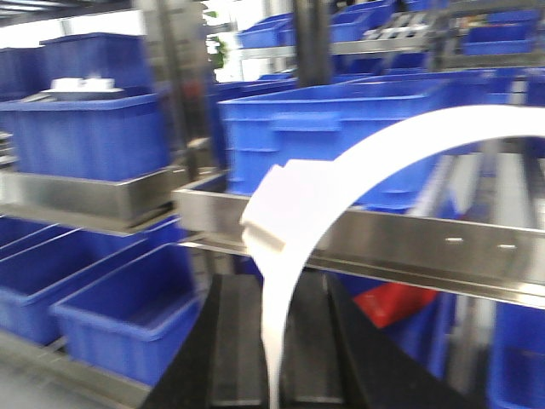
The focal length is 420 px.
How do the spot at x=255, y=181 and the spot at x=301, y=304 compare, which is closer to the camera?
The spot at x=301, y=304

Depth-wise, the spot at x=30, y=169 or the spot at x=98, y=103: which comes first?
The spot at x=98, y=103

In terms of depth, which comes first from the camera: the spot at x=168, y=288 or the spot at x=329, y=104?
The spot at x=329, y=104

the depth at the spot at x=50, y=166?
89.7 cm

